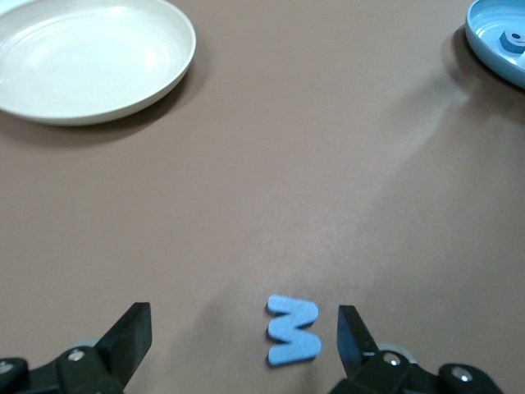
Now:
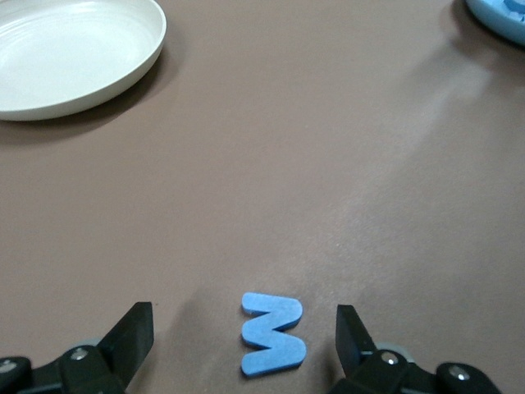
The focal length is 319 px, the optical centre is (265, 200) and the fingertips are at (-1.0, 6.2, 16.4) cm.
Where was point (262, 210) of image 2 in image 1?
[282, 222]
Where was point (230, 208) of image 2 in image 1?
[253, 218]
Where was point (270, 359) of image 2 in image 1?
[291, 352]
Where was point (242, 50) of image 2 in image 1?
[262, 67]
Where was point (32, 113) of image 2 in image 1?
[72, 120]
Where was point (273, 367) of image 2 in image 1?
[294, 358]
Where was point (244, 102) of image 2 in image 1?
[265, 119]
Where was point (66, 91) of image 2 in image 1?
[101, 98]
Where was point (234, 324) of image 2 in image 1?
[259, 322]
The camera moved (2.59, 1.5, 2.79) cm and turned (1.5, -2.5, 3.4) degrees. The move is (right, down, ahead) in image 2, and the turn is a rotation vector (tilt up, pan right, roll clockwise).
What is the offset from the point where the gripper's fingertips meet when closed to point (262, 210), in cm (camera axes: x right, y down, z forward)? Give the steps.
In image 1: (282, 222)
Lens distortion: small
Without the rotation = (282, 222) rotated by (-1.5, 2.5, -3.4) degrees = (298, 229)
Parallax in x = 298 − 262 = 36 px
Pixels from centre = 298 − 265 = 33 px
Depth = (focal length × move right − pixels from centre × move ahead) / parallax = (319 × 2.59 − 33 × 2.79) / 36 = (826.21 − 92.07) / 36 = 734.14 / 36 = 20.4 cm
Right of the camera = (x − centre x) × depth / focal length = (262 − 265) × 20.4 / 319 = -0.2 cm
Down from the camera = (y − centre y) × depth / focal length = (210 − 200) × 20.4 / 319 = 0.6 cm
Offset = (right, down, depth) − fingertips = (-0.2, 0.6, 20.4) − (-1.0, 6.2, 16.4) = (0.8, -5.6, 4.0) cm
Would closing now pinch that exact spot? no
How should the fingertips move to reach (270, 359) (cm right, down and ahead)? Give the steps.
In image 1: (291, 352)
Lens distortion: small
Without the rotation = (291, 352) rotated by (-1.5, 2.5, -3.4) degrees = (315, 361)
Parallax in x = 315 − 270 = 45 px
Pixels from centre = 315 − 265 = 50 px
Depth = (focal length × move right − pixels from centre × move ahead) / parallax = (319 × 2.59 − 50 × 2.79) / 45 = (826.21 − 139.5) / 45 = 686.71 / 45 = 15.3 cm
Right of the camera = (x − centre x) × depth / focal length = (270 − 265) × 15.3 / 319 = 0.2 cm
Down from the camera = (y − centre y) × depth / focal length = (359 − 200) × 15.3 / 319 = 7.6 cm
Offset = (right, down, depth) − fingertips = (0.2, 7.6, 15.3) − (-1.0, 6.2, 16.4) = (1.2, 1.4, -1.1) cm
Would closing now pinch that exact spot? maybe
